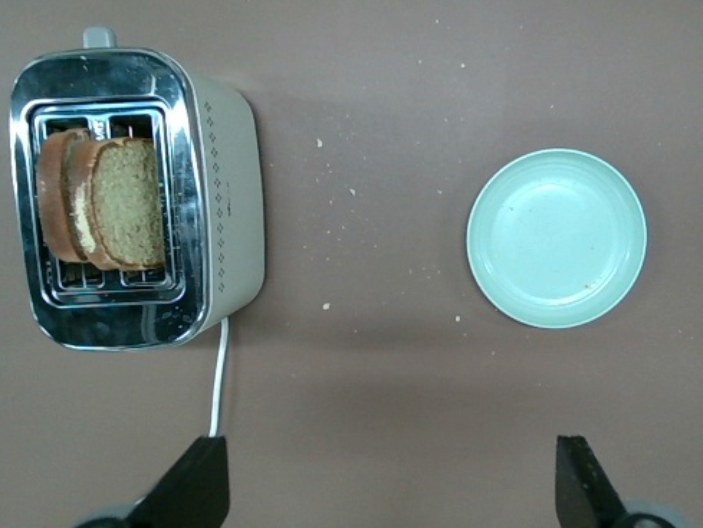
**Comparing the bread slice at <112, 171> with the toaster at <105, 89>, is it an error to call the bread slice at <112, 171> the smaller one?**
no

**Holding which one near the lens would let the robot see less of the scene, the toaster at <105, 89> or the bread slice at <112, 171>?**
the toaster

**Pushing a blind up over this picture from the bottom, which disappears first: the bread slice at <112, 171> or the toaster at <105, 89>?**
the bread slice

